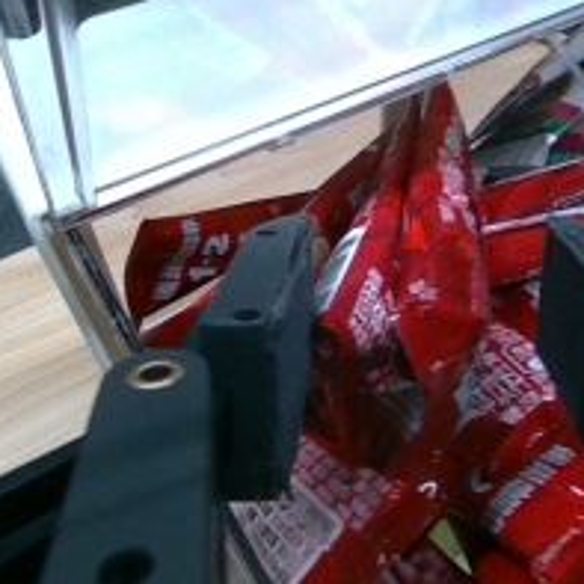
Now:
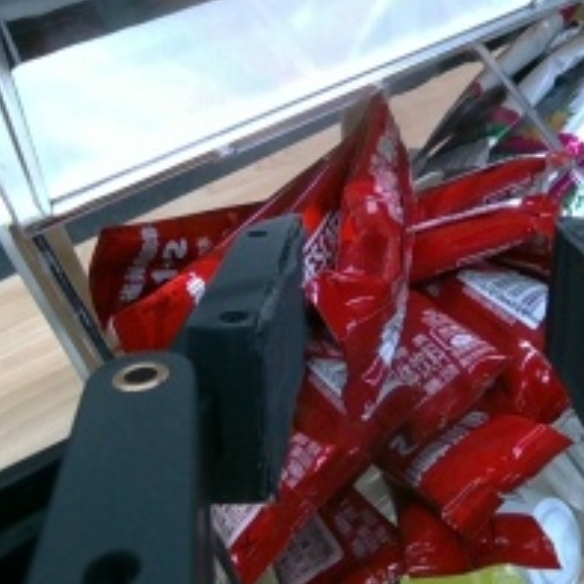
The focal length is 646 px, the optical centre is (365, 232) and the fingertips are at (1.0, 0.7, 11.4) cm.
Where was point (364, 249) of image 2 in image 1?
[436, 253]
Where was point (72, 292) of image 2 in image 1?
[107, 290]
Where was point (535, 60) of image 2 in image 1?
out of view
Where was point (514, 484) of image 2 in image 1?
out of view
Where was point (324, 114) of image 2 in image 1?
[387, 102]
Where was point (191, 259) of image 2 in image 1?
[230, 256]
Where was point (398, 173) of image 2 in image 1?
[464, 169]
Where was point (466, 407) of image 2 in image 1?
[549, 441]
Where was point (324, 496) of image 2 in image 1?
[399, 545]
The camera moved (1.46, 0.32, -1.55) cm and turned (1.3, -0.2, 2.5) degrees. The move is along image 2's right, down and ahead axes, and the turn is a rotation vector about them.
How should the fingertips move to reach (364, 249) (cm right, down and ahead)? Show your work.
Same point in image 1: (436, 253)
Lens distortion: small
Corrected for the turn = (436, 253) rotated by (-1.3, 0.2, -2.5) degrees = (440, 265)
Parallax in x = 440 - 364 = 76 px
Pixels from centre = 440 - 365 = 75 px
Depth = (focal length * move right - pixels from centre * move ahead) / parallax = (646 * 1.46 - 75 * (-1.55)) / 76 = (943.16 - (-116.25)) / 76 = 1059.41 / 76 = 13.9 cm
Right of the camera = (x - centre x) * depth / focal length = (364 - 365) * 13.9 / 646 = 0.0 cm
Down from the camera = (y - centre y) * depth / focal length = (249 - 232) * 13.9 / 646 = 0.4 cm
From the fingertips = (right, down, depth) - fingertips = (0.0, 0.4, 13.9) - (1.0, 0.7, 11.4) = (-1.0, -0.3, 2.5) cm
Is that point where the fingertips would close? no
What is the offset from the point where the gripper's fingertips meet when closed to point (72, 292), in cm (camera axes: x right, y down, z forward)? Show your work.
Same point in image 1: (107, 290)
Lens distortion: small
Corrected for the turn = (107, 290) rotated by (-1.3, 0.2, -2.5) degrees = (112, 316)
Parallax in x = 112 - 72 = 40 px
Pixels from centre = 112 - 365 = -253 px
Depth = (focal length * move right - pixels from centre * move ahead) / parallax = (646 * 1.46 - (-253) * (-1.55)) / 40 = (943.16 - 392.15) / 40 = 551.01 / 40 = 13.8 cm
Right of the camera = (x - centre x) * depth / focal length = (72 - 365) * 13.8 / 646 = -6.3 cm
Down from the camera = (y - centre y) * depth / focal length = (292 - 232) * 13.8 / 646 = 1.3 cm
From the fingertips = (right, down, depth) - fingertips = (-6.3, 1.3, 13.8) - (1.0, 0.7, 11.4) = (-7.3, 0.6, 2.4) cm
Is that point where the fingertips would close? no
